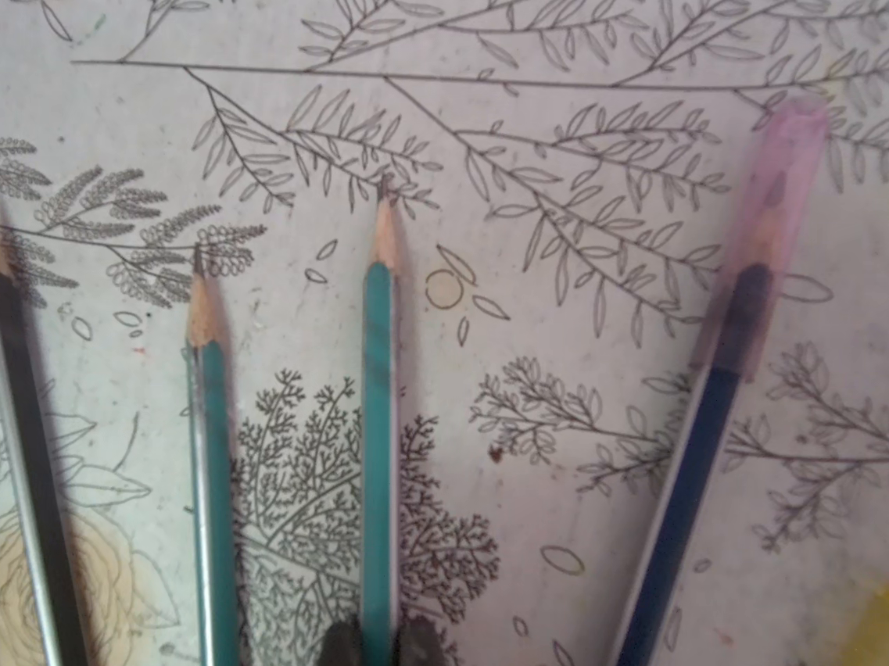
<question>wondering how long the pink cap @ (765, 228) is
Measure in millimeters. Return JSON.</question>
<answer>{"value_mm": 50}</answer>
<question>At what distance from the camera does the pink cap @ (765, 228) appear? Measure in millimeters. Return JSON.</question>
<answer>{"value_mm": 91}</answer>
